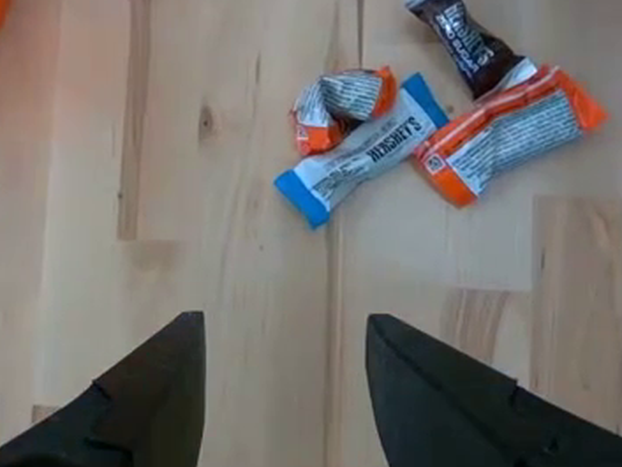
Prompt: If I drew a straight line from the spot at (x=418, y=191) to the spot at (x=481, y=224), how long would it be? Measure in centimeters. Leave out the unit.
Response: 4

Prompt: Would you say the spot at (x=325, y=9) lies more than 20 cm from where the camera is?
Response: Yes.

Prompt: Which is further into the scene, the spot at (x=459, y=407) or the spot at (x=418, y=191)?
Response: spot at (x=418, y=191)

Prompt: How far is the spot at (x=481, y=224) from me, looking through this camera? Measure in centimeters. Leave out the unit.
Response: 30

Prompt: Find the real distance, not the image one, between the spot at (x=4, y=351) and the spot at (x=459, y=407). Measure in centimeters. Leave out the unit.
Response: 31

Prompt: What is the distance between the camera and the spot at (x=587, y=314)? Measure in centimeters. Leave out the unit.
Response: 30

